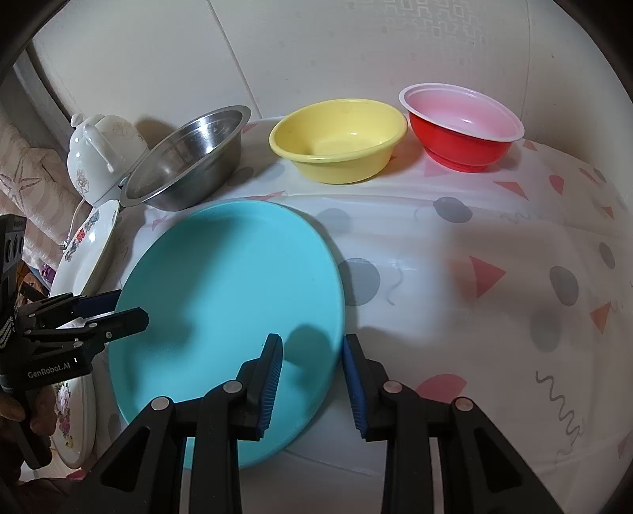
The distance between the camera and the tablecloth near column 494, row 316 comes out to 112mm.
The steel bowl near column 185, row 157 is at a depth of 268mm.
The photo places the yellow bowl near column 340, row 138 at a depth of 217mm.
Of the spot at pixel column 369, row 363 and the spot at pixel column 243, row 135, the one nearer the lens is the spot at pixel column 369, row 363.
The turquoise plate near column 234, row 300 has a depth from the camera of 158mm.
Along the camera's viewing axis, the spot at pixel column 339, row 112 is 204mm out.
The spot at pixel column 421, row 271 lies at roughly 138mm from the camera.
